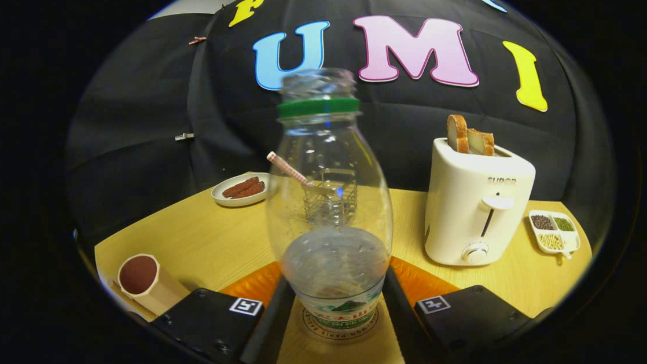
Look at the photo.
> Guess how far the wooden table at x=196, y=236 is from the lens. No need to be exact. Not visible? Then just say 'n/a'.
Around 316 millimetres.
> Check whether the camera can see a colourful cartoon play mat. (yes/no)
No.
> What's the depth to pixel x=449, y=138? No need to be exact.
Around 225 millimetres.
